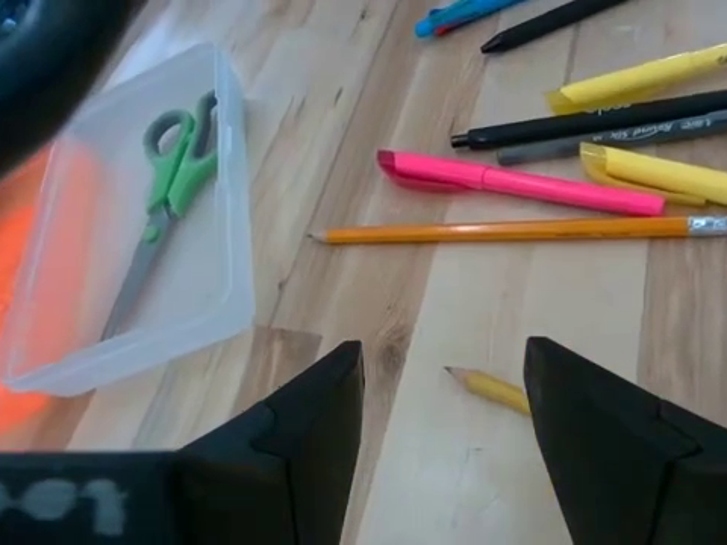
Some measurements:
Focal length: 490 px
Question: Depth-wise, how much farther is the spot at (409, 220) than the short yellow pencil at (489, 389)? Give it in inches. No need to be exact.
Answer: 2 inches

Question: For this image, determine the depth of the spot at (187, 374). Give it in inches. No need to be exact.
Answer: 10 inches

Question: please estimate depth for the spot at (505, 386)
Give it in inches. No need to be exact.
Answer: 7 inches

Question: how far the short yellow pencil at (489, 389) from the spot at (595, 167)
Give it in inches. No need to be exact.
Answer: 4 inches

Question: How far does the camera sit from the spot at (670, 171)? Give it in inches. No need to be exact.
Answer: 7 inches

